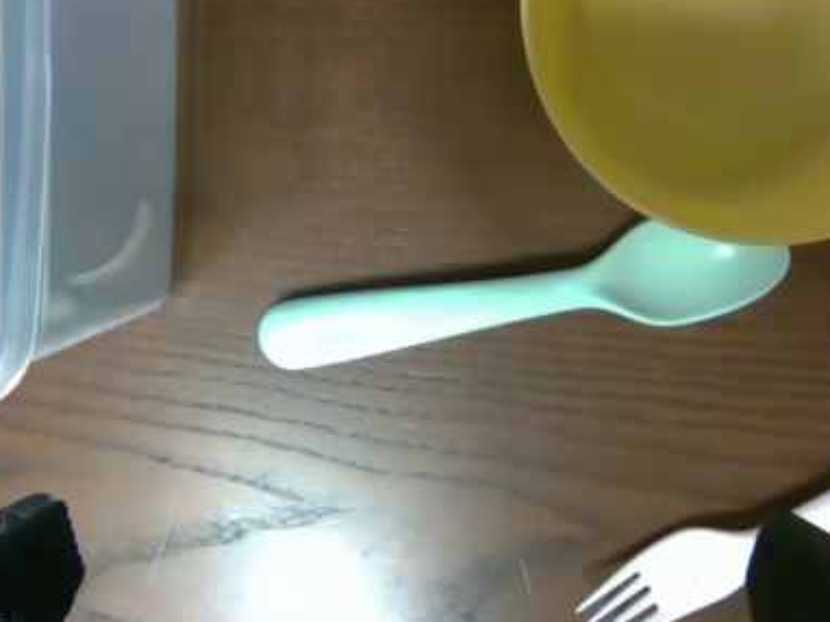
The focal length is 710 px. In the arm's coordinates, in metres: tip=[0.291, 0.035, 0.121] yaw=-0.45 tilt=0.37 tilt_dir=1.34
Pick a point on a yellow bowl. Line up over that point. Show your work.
Yellow bowl: pixel (783, 57)
Where the gripper would land: (439, 385)
Gap right in the image: about 0.100 m
Gap up in the image: about 0.101 m
Image right, in the arm's axes = (cos(yaw), sin(yaw)) = (cos(-0.45), sin(-0.45)) = (0.900, -0.435)
Image up, in the arm's axes = (-sin(yaw), cos(yaw)) = (0.435, 0.900)
Move = gap right * image right + gap up * image up = 0.100 * (0.900, -0.435) + 0.101 * (0.435, 0.900) = (0.134, 0.047) m
Goal = tip + move = (0.291, 0.035) + (0.134, 0.047) = (0.425, 0.082) m
Distance to move = sqrt(0.134^2 + 0.047^2) = 0.142 m
Lined up to begin with (within 0.02 m)? 0.142 >= 0.02, so no
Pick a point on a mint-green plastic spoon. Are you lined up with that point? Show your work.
Mint-green plastic spoon: pixel (672, 277)
Where the gripper would land: (439, 385)
Gap right in the image: about 0.069 m
Gap up in the image: about 0.036 m
Image right, in the arm's axes = (cos(yaw), sin(yaw)) = (cos(-0.45), sin(-0.45)) = (0.900, -0.435)
Image up, in the arm's axes = (-sin(yaw), cos(yaw)) = (0.435, 0.900)
Move = gap right * image right + gap up * image up = 0.069 * (0.900, -0.435) + 0.036 * (0.435, 0.900) = (0.078, 0.002) m
Goal = tip + move = (0.291, 0.035) + (0.078, 0.002) = (0.369, 0.037) m
Distance to move = sqrt(0.078^2 + 0.002^2) = 0.078 m
Lined up (within 0.02 m)? 0.078 >= 0.02, so no
